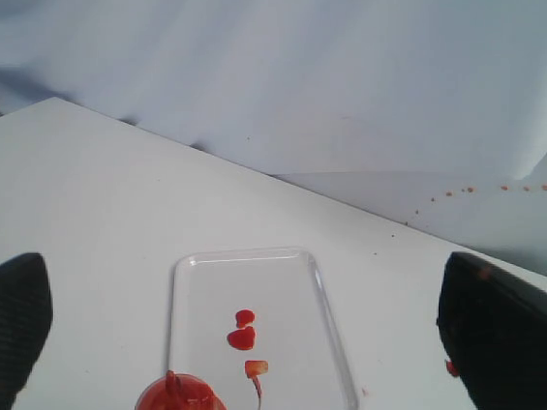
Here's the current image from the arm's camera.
<question>Give the depth of the bottle seen at (180, 405) relative to the camera. (Unit: cm)</question>
<answer>Approximately 29.8 cm.</answer>
<question>In this picture, the bottle seen at (180, 405) is left of the gripper or right?</question>
<answer>Left for the bottle seen at (180, 405).</answer>
